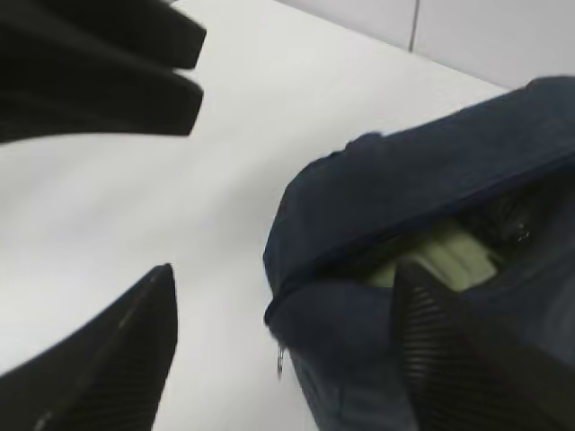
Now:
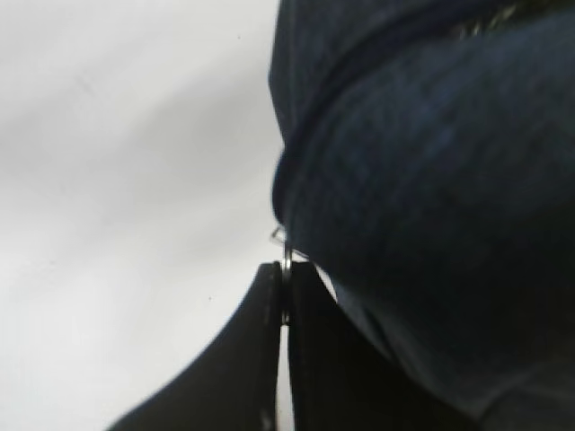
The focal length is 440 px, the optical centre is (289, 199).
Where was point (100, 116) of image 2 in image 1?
[111, 226]
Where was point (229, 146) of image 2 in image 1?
[207, 255]
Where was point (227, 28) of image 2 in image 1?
[207, 162]
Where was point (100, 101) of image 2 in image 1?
[110, 214]
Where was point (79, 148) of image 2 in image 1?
[96, 251]
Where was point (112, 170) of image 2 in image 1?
[122, 269]
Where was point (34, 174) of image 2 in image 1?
[61, 270]
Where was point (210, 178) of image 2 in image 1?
[194, 279]
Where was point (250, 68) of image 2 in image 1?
[222, 196]
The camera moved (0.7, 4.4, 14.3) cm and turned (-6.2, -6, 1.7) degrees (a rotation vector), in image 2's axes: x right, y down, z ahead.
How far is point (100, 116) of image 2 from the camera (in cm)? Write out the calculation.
In image 1: (111, 226)
Lens distortion: small
With the camera's turn undone = (111, 226) rotated by (6.2, 6, -1.7) degrees = (163, 183)
Parallax in y = 183 - 116 = 67 px
Pixels from centre = 183 - 199 = -16 px
Depth = (focal length * move down - pixels from centre * move ahead) / parallax = (440 * 4.4 - (-16) * 14.3) / 67 = (1936 - (-228.8)) / 67 = 2164.8 / 67 = 32.3 cm
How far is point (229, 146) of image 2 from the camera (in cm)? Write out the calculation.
In image 1: (207, 255)
Lens distortion: small
With the camera's turn undone = (207, 255) rotated by (6.2, 6, -1.7) degrees = (255, 208)
Parallax in y = 208 - 146 = 62 px
Pixels from centre = 208 - 199 = 9 px
Depth = (focal length * move down - pixels from centre * move ahead) / parallax = (440 * 4.4 - 9 * 14.3) / 62 = (1936 - 128.7) / 62 = 1807.3 / 62 = 29.1 cm
